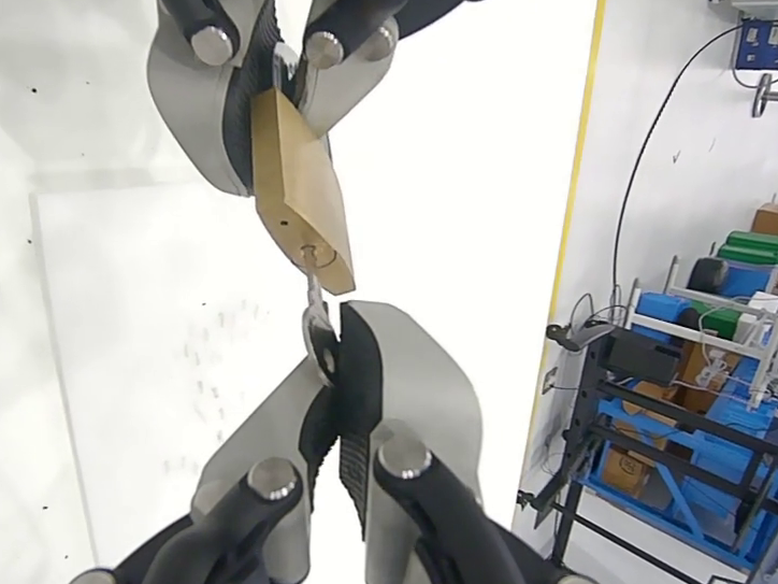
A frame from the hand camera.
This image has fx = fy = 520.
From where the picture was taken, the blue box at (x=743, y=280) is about 4163 mm away.
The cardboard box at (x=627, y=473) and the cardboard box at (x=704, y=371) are 732 mm apart.
